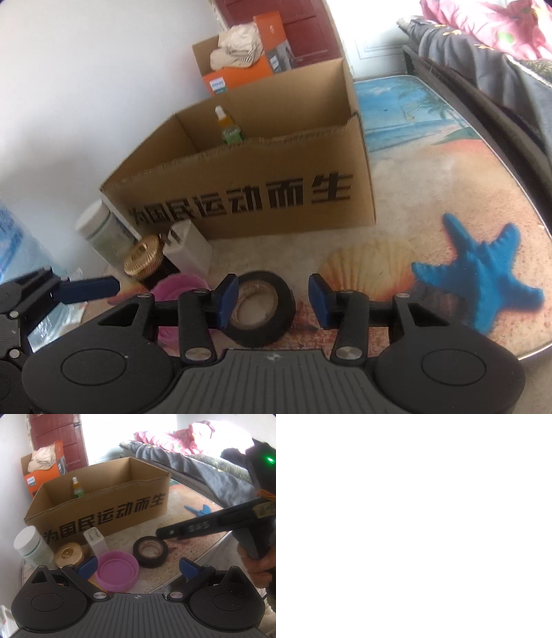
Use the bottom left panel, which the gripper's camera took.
In this photo, of the spot at (109, 494) and the spot at (138, 612), the more distant one is the spot at (109, 494).
The real-world distance between the spot at (138, 612) and the pink plastic lid @ (117, 570) is approximately 16.7 cm.
Comparing the pink plastic lid @ (117, 570) with the spot at (196, 581), the object at greater depth is the pink plastic lid @ (117, 570).
The real-world distance between the spot at (190, 471) and the spot at (77, 465) is approximately 181.5 cm.
